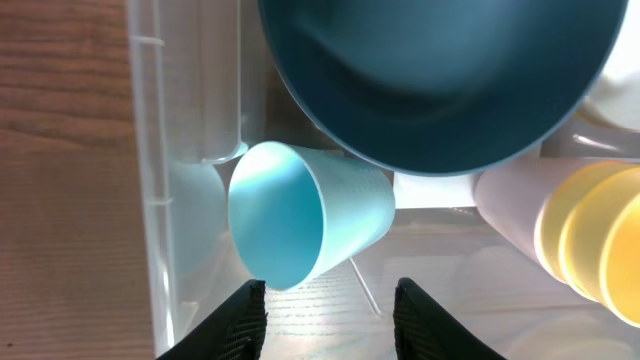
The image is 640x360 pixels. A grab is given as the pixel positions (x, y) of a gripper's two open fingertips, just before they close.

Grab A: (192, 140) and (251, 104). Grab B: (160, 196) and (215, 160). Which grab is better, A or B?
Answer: A

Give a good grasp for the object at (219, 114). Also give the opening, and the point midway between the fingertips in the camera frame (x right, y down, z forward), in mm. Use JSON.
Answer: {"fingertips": [[185, 128], [265, 121]], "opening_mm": 41, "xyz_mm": [-50, -29, 168]}

